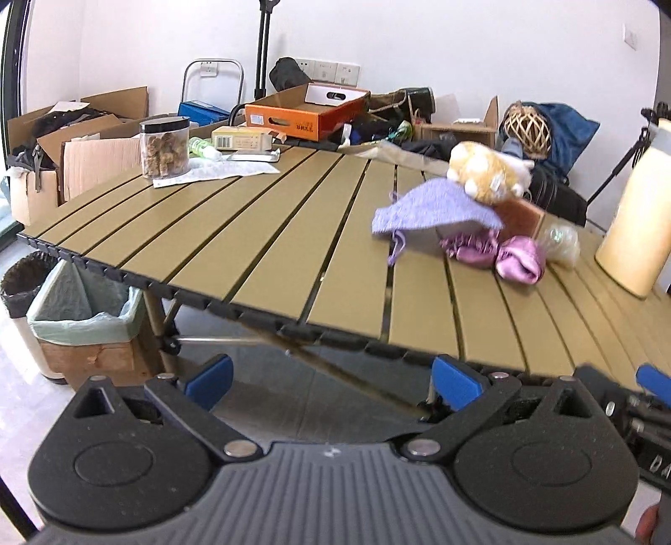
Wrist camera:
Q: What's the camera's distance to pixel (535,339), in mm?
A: That's 236 mm.
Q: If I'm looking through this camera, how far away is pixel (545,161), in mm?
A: Close to 870 mm.
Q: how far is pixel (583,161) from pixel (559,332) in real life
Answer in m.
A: Straight line: 1.244 m.
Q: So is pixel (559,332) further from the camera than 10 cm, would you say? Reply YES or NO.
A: YES.
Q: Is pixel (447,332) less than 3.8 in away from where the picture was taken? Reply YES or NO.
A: NO.
